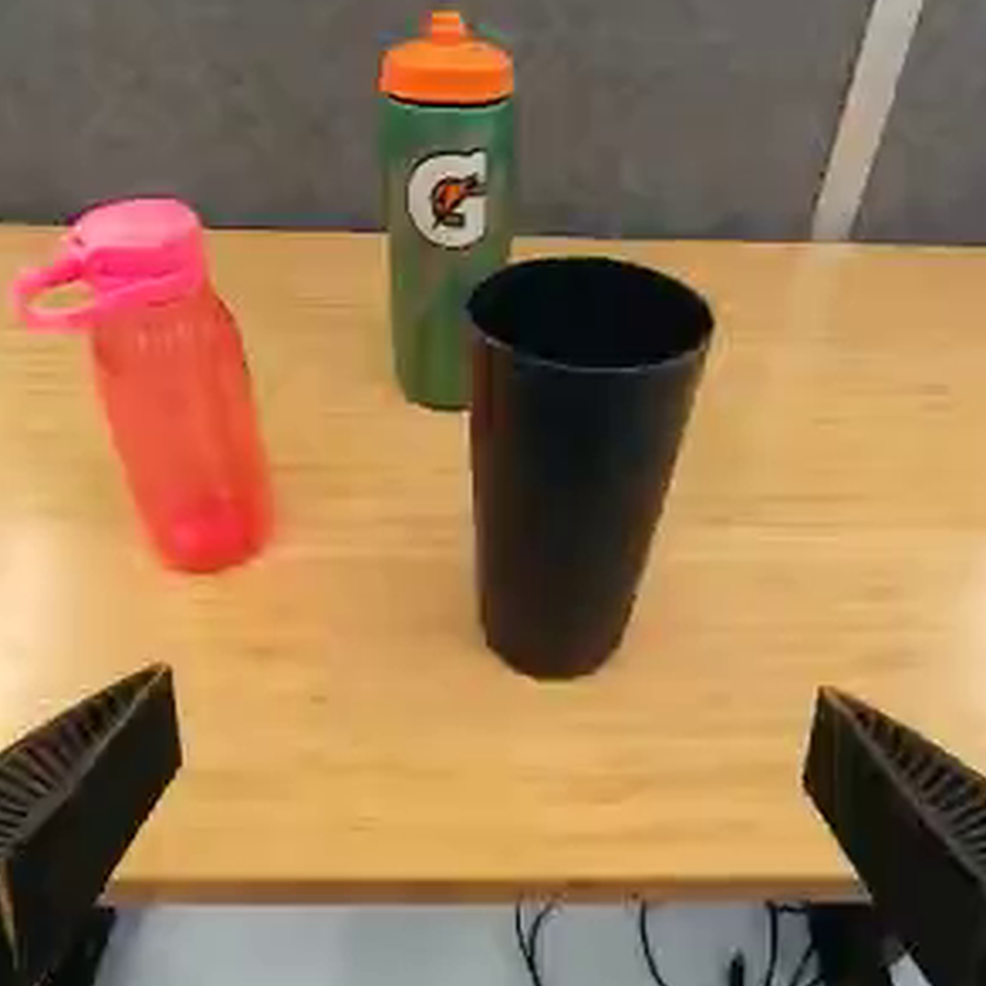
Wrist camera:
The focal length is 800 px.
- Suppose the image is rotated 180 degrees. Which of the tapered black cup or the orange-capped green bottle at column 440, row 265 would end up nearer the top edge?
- the tapered black cup
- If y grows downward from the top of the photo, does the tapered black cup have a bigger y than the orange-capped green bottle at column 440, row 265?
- yes
